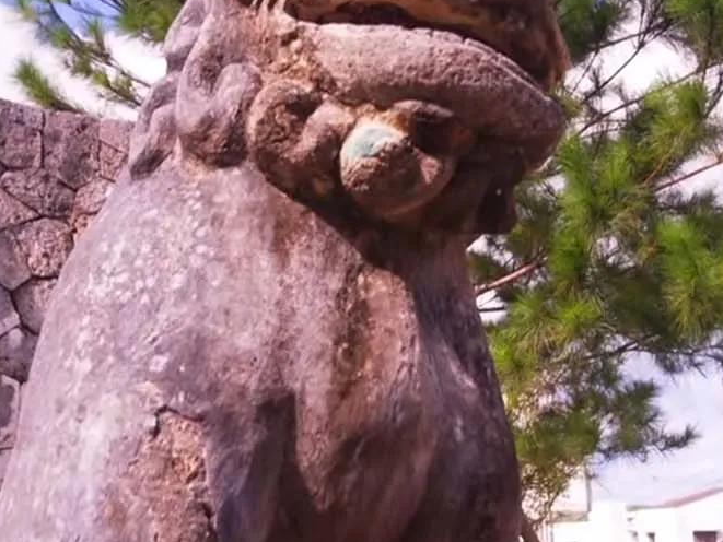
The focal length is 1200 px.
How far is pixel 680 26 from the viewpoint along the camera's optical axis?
17.8ft

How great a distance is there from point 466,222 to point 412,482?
272 millimetres

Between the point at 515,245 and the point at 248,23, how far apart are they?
440 centimetres

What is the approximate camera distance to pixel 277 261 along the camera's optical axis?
114 centimetres

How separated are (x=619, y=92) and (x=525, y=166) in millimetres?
4871

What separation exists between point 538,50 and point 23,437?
25.5 inches

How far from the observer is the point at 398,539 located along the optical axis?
1192 millimetres

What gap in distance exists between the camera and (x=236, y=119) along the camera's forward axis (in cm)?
117

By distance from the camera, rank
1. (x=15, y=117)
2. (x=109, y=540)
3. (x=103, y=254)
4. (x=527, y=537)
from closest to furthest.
1. (x=109, y=540)
2. (x=103, y=254)
3. (x=15, y=117)
4. (x=527, y=537)

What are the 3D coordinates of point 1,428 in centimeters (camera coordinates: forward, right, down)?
(439, -130, 57)

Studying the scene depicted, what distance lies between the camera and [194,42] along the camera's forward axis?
1.28 m

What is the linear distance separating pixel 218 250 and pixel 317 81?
0.19 meters

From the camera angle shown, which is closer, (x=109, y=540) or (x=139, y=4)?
(x=109, y=540)

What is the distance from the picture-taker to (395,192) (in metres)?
1.13

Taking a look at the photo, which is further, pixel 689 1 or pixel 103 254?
pixel 689 1

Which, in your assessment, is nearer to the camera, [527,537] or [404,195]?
[404,195]

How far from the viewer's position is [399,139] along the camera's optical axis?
1.12 m

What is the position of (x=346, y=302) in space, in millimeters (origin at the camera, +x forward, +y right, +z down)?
(1150, -15, 29)

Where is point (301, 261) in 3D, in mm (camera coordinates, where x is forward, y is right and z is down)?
(1149, -57, -9)

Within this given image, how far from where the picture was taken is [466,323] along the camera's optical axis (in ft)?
4.36

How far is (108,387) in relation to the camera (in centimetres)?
106

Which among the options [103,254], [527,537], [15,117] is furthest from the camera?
[527,537]

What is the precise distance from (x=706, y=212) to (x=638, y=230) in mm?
493
